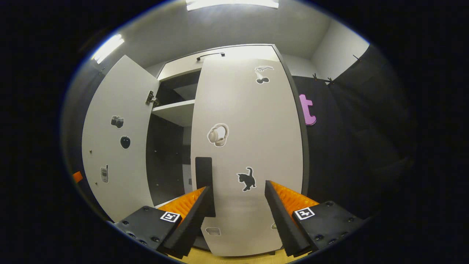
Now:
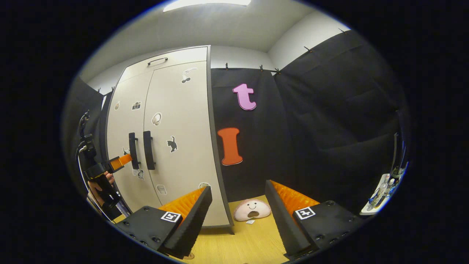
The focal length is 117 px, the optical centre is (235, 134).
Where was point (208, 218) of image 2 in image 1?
[263, 252]
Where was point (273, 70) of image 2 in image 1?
[326, 80]
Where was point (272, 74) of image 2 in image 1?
[326, 84]
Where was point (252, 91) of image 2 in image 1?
[311, 103]
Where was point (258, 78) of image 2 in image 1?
[314, 88]
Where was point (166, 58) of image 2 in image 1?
[222, 53]
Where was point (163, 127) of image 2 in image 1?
[234, 150]
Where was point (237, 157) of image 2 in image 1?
hidden
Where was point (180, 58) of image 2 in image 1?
[240, 55]
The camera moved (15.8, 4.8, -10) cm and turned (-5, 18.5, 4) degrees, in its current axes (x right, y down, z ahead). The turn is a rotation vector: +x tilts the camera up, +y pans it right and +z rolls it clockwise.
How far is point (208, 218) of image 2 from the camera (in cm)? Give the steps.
Match in image 1: (263, 252)
Lens distortion: too large to triangulate
Estimated depth ≈ 33.4 cm
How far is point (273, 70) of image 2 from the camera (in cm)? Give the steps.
Match in image 1: (326, 80)
Lens distortion: too large to triangulate
Estimated depth ≈ 108.5 cm
